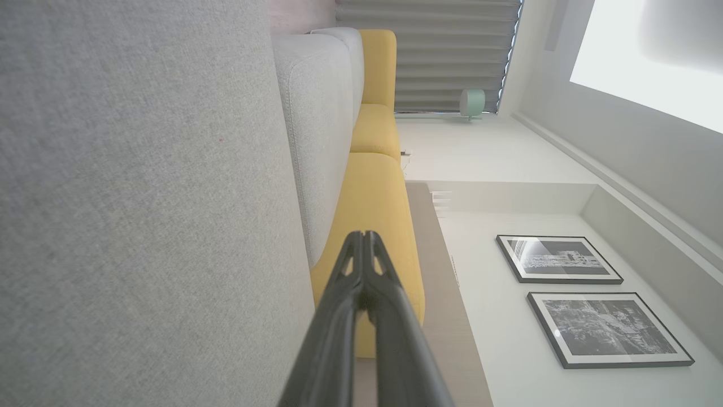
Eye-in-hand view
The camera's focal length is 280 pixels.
sensor-to-point at (x=440, y=283) distance ... 1.26 meters
distance the point at (x=627, y=233) to the point at (x=146, y=314) ... 2.41 meters
depth at the point at (x=545, y=372) ... 1.15 meters
the point at (x=662, y=38) depth from viewpoint ... 1.72 meters
the point at (x=146, y=314) depth (from camera) ... 0.15 meters
